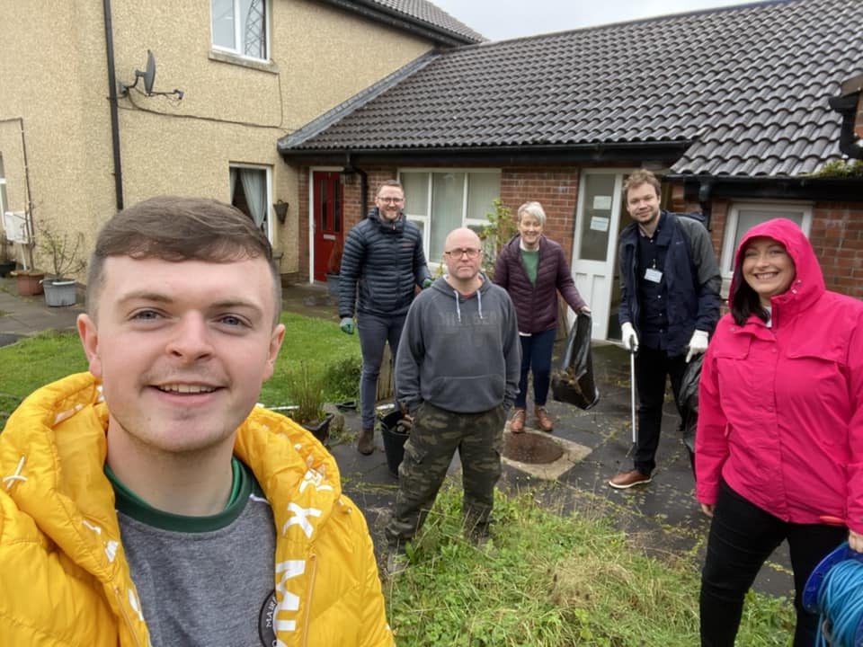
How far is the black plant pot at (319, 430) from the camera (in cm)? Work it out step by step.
Edge pixels: (303, 424), (325, 444)
True size ≈ 22.3 cm
Size in pixels = √((325 − 303)² + (444 − 424)²) = 30 px
Focal length ≈ 560 px
Distance from the camera = focal length × true size ÷ size in pixels = 560 × 22.3 ÷ 30 = 416.3 cm
